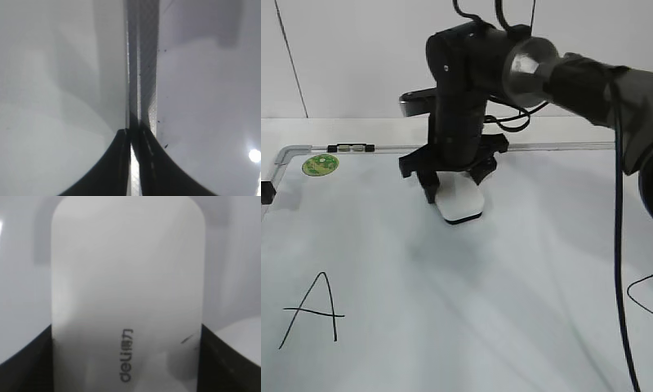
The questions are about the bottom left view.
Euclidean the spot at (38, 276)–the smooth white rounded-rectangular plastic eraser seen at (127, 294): 6.1 cm
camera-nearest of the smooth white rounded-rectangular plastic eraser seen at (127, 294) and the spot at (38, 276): The smooth white rounded-rectangular plastic eraser seen at (127, 294)
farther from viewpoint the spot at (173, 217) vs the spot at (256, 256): The spot at (256, 256)
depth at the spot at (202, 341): 9.9 cm
